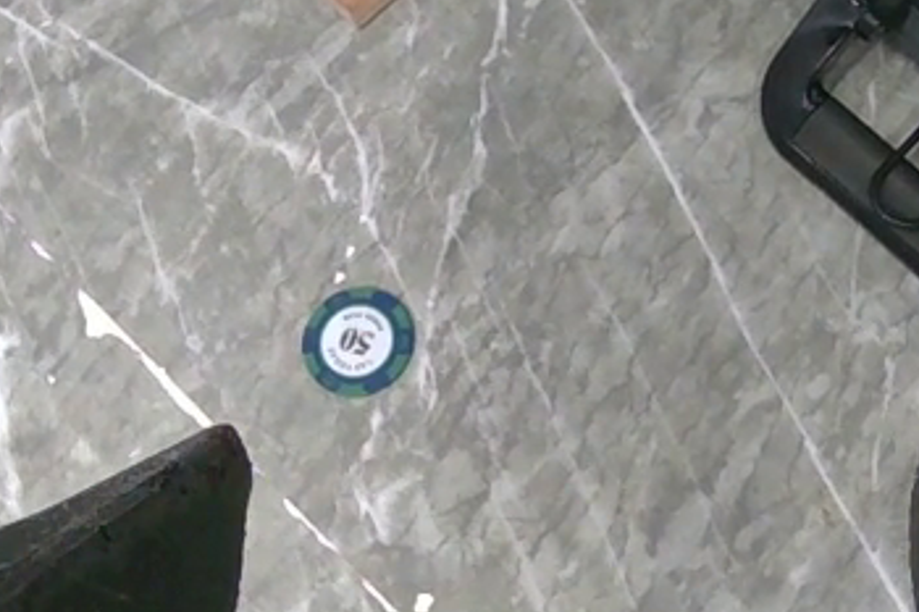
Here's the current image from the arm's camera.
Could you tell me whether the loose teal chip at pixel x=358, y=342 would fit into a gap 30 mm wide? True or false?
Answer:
false
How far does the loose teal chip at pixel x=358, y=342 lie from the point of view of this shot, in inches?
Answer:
around 15.9 in
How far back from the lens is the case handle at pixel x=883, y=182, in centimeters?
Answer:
around 38.9 cm
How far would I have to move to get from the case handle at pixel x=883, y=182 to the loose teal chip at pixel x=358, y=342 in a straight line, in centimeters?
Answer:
around 19.2 cm
